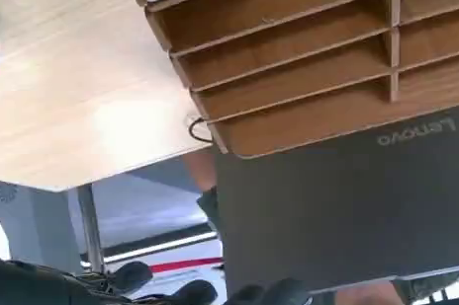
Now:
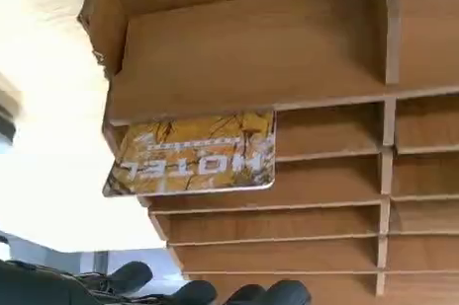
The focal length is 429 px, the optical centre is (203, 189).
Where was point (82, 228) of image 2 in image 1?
[73, 157]
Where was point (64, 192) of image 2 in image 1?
[51, 115]
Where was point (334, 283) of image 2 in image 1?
[349, 101]
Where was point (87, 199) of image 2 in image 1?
[75, 119]
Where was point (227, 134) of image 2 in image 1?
out of view
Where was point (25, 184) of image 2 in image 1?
[10, 113]
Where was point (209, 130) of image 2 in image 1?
out of view
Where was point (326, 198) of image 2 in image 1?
out of view
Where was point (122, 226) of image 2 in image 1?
[113, 145]
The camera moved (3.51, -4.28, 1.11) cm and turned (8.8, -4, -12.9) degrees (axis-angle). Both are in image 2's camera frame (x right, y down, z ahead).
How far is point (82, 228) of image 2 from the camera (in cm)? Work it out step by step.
Same point in image 1: (73, 157)
Lens distortion: small
Corrected for the turn = (73, 157) rotated by (-8.8, 4, 12.9) degrees = (108, 198)
Parallax in y = 198 − 228 = -30 px
Pixels from centre = 198 − 189 = 9 px
Depth = (focal length × move down − pixels from centre × move ahead) ÷ parallax = (429 × (-4.28) − 9 × 1.11) ÷ (-30) = (-1836.12 − 9.99) ÷ (-30) = -1846.11 ÷ (-30) = 61.5 cm
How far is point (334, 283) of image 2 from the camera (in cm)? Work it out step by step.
Same point in image 1: (349, 101)
Lens distortion: small
Corrected for the turn = (349, 101) rotated by (-8.8, 4, 12.9) degrees = (390, 204)
Parallax in y = 204 − 283 = -79 px
Pixels from centre = 204 − 189 = 15 px
Depth = (focal length × move down − pixels from centre × move ahead) ÷ parallax = (429 × (-4.28) − 15 × 1.11) ÷ (-79) = (-1836.12 − 16.65) ÷ (-79) = -1852.77 ÷ (-79) = 23.5 cm
